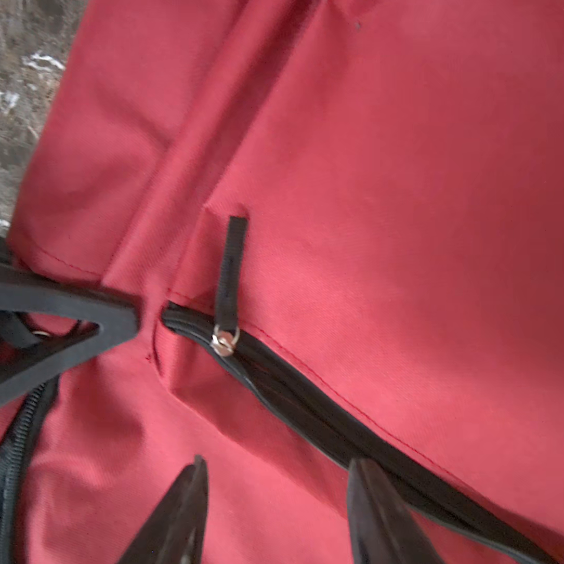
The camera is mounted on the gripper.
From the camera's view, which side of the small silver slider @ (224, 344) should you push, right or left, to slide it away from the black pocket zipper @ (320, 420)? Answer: Right
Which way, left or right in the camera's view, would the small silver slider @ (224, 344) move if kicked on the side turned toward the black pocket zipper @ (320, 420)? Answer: Left
